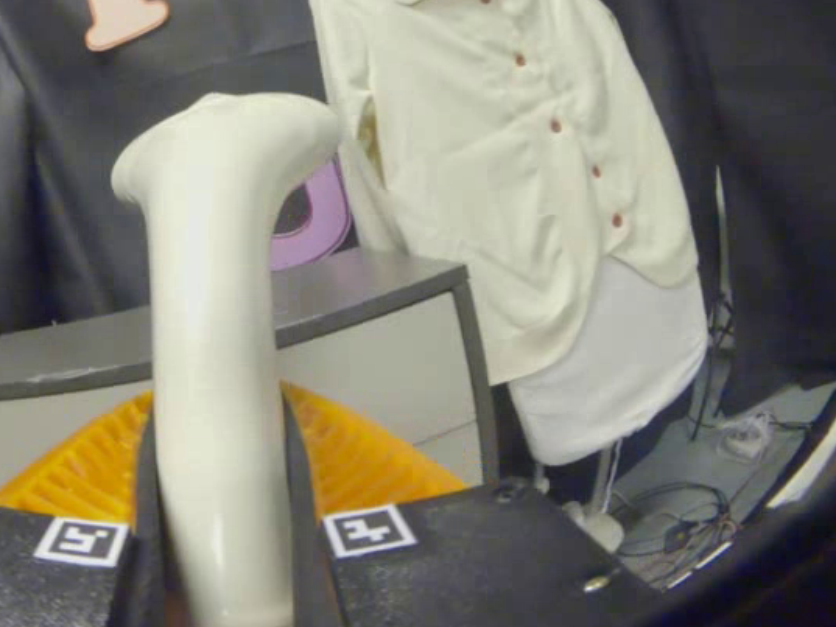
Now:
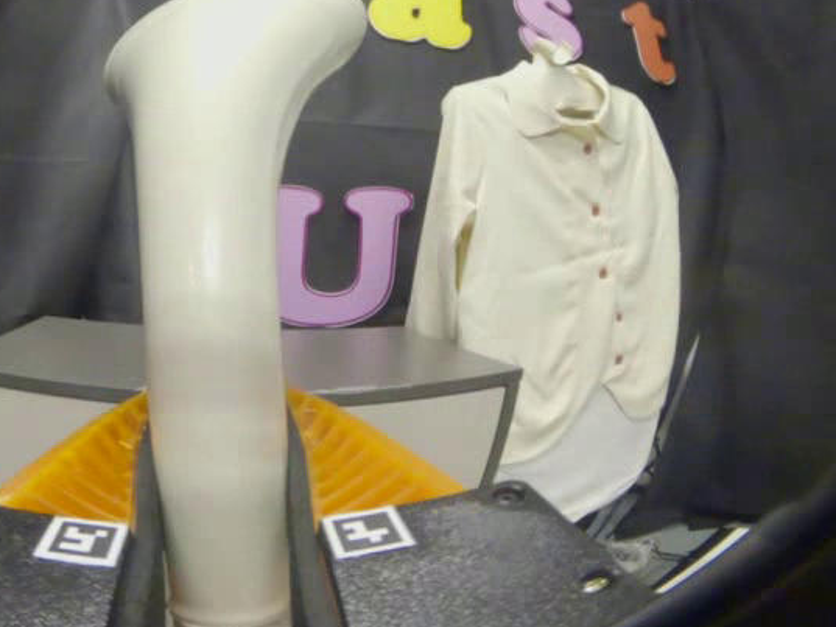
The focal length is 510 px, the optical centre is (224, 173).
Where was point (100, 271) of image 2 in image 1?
[53, 273]
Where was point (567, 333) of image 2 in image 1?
[538, 205]
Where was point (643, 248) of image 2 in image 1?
[595, 86]
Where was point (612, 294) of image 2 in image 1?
[577, 147]
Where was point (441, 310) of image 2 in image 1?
[380, 217]
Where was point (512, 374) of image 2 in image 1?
[455, 272]
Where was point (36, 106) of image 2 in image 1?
out of view
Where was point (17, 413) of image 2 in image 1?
out of view
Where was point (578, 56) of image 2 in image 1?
out of view
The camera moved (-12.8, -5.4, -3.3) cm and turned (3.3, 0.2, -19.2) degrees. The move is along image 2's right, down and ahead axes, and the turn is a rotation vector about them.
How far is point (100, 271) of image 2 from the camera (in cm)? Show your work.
Same point in image 1: (53, 273)
Lens distortion: too large to triangulate
Depth by eye ~ 80.9 cm
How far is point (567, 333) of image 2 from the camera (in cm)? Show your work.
Same point in image 1: (538, 205)
Lens distortion: too large to triangulate
Depth by eye ~ 49.8 cm
